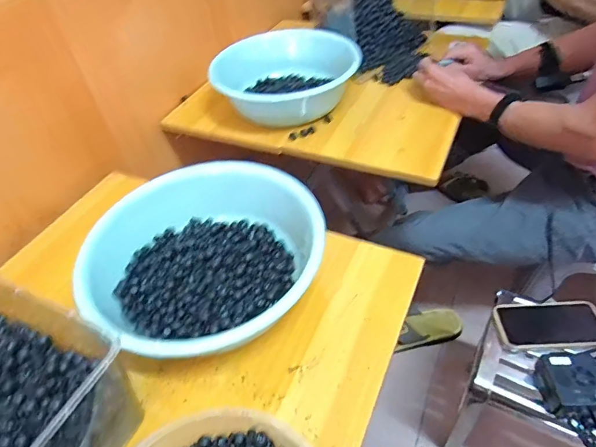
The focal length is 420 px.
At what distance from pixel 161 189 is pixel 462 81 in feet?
1.900

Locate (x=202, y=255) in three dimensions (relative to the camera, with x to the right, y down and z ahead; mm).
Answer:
(-140, 47, 611)

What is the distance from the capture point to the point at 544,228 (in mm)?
771

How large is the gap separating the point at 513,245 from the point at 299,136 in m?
0.457

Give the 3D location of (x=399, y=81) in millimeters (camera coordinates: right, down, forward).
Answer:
(227, -316, 929)

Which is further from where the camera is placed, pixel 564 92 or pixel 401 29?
pixel 401 29

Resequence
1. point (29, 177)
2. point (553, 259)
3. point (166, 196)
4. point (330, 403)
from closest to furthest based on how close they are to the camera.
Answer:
1. point (330, 403)
2. point (166, 196)
3. point (29, 177)
4. point (553, 259)

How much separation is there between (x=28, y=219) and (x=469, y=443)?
37.66 inches

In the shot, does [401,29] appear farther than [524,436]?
Yes

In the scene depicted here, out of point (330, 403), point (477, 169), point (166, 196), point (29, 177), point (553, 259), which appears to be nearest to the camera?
point (330, 403)

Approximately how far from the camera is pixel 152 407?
0.470m

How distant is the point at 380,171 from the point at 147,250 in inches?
16.50

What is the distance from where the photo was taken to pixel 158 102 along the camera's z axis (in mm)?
912

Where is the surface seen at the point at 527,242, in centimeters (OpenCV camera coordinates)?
(43.2, 3.6, 78.2)

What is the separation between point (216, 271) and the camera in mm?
587

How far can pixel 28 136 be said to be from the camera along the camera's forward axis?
69.8 cm

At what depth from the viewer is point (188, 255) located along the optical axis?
24.35 inches

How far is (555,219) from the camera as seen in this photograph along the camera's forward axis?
0.764 metres

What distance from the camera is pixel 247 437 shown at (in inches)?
16.90

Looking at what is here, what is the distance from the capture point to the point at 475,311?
103.7 centimetres

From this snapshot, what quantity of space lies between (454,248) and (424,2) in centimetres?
85.5

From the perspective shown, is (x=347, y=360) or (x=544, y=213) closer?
(x=347, y=360)

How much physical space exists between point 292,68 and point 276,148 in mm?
268
